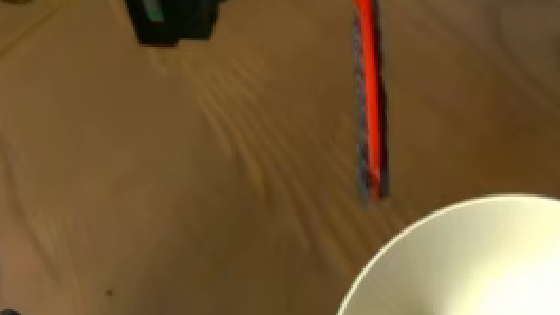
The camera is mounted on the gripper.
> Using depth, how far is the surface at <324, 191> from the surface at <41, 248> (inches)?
11.6 in
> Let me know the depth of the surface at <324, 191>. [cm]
54.5 cm
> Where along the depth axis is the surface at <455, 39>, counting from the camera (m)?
0.567 m
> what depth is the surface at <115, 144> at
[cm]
71.3 cm
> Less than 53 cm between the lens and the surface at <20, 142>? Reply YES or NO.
NO
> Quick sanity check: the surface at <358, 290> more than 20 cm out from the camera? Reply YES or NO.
YES
